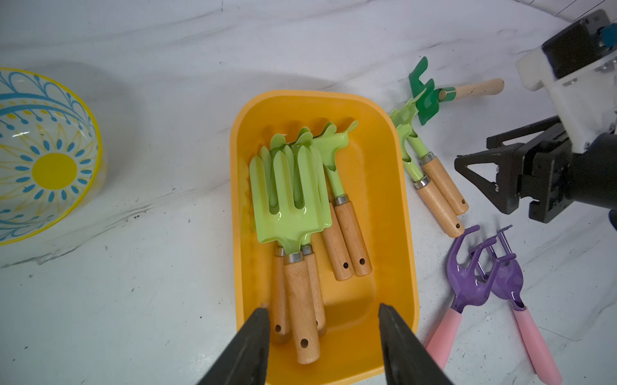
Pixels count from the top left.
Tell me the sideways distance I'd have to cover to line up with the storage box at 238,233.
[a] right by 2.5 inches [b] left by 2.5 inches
b
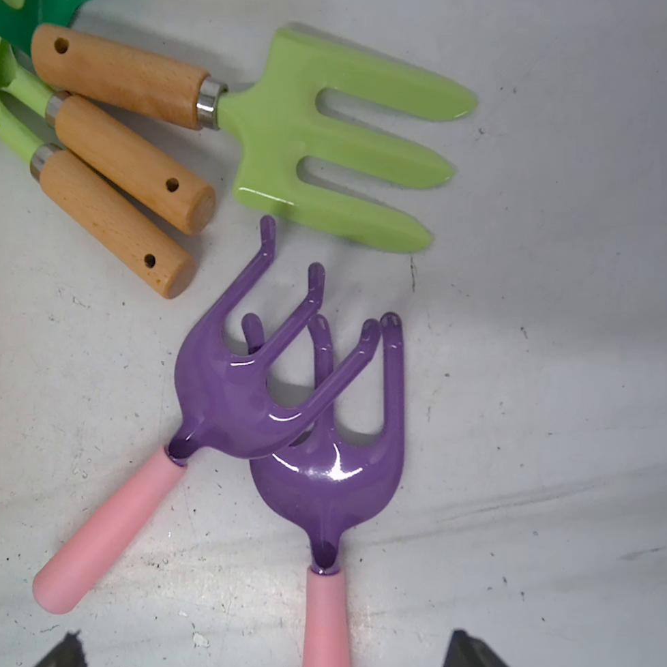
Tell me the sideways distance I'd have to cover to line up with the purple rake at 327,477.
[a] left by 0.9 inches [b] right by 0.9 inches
b
